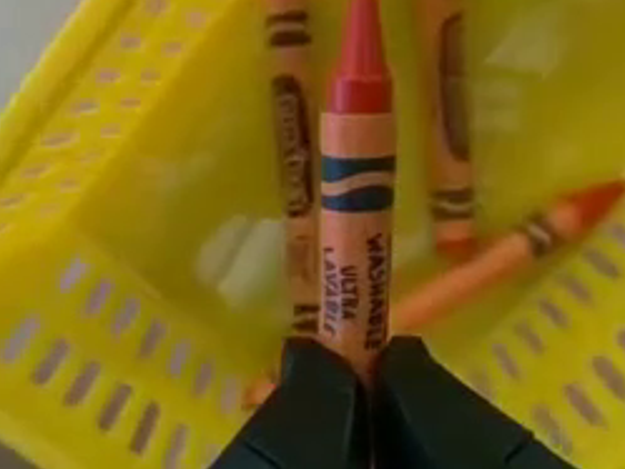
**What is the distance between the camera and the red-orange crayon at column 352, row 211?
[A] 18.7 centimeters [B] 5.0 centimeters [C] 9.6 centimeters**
[C] 9.6 centimeters

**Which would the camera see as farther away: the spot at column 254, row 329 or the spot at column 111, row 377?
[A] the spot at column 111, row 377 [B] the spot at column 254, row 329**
[B] the spot at column 254, row 329

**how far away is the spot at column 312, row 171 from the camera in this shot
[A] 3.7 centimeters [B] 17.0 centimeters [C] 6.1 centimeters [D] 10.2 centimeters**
[B] 17.0 centimeters

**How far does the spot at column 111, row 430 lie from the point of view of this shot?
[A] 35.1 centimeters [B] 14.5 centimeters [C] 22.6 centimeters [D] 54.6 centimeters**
[B] 14.5 centimeters

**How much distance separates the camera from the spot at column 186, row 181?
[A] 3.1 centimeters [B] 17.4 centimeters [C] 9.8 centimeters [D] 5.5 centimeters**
[B] 17.4 centimeters

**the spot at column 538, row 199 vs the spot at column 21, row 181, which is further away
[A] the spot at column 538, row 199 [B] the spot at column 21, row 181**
[A] the spot at column 538, row 199

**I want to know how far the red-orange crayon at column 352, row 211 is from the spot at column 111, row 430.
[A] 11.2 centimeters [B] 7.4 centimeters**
[B] 7.4 centimeters

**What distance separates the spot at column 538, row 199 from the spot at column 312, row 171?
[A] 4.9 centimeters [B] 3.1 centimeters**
[A] 4.9 centimeters

